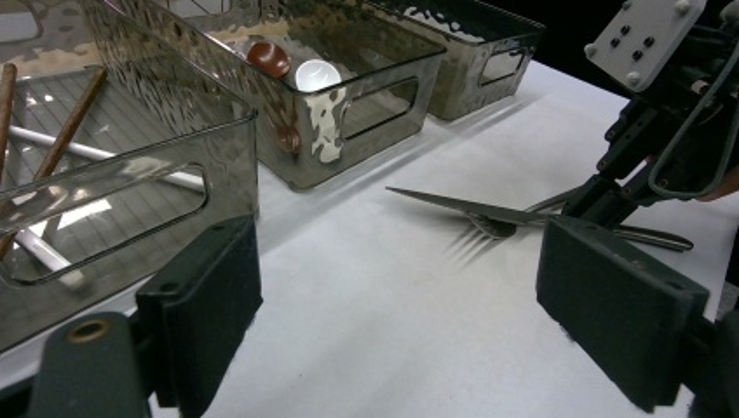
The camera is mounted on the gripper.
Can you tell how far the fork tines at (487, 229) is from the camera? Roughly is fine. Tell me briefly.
About 267 millimetres.

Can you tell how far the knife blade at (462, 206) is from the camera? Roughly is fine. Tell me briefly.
About 271 millimetres.

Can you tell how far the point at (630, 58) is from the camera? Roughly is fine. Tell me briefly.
About 196 millimetres.

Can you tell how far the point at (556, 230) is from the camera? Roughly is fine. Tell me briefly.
About 91 millimetres.

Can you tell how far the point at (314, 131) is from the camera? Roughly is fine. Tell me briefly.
About 235 millimetres.

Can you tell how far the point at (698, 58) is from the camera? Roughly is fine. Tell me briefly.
About 185 millimetres.

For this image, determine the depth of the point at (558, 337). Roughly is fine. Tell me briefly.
The depth is 211 millimetres.

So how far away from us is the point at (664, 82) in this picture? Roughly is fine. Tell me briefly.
Estimated at 207 millimetres.

